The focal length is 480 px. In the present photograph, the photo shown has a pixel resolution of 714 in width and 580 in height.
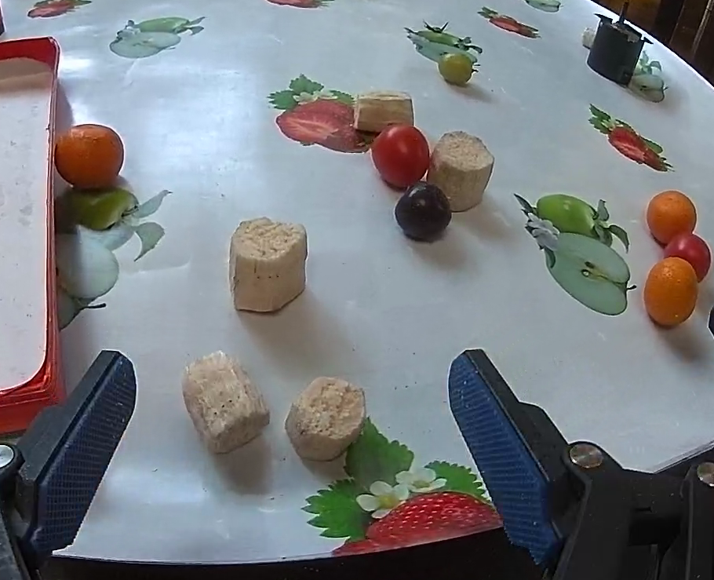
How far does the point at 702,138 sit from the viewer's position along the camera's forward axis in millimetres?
401

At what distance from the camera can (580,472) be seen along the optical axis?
2.97 inches

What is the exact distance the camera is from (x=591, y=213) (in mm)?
278

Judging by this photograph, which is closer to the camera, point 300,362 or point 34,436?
point 34,436

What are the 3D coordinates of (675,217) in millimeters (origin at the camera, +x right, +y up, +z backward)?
(203, 37, -255)

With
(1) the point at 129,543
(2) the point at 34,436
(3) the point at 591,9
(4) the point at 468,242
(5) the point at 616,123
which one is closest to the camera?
(2) the point at 34,436

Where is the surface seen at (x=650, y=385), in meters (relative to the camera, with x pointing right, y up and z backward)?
(0.142, -0.050, -0.200)

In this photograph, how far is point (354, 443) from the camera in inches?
6.44

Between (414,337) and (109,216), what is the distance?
152mm

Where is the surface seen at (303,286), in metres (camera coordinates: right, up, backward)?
(-0.022, 0.002, -0.199)

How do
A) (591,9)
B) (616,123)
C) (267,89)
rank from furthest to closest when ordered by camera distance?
(591,9), (616,123), (267,89)

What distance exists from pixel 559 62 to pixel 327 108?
1.014ft

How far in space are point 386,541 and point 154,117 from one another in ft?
0.866

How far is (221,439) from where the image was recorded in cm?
13.9

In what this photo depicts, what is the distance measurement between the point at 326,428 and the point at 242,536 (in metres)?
0.043

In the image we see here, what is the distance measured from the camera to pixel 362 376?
0.182 m

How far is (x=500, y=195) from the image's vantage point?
0.271 metres

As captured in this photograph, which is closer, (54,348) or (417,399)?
(54,348)

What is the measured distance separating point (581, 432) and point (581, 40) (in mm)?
559

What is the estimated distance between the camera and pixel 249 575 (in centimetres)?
10.9

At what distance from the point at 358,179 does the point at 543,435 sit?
196 millimetres

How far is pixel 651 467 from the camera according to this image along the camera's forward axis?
17.2cm
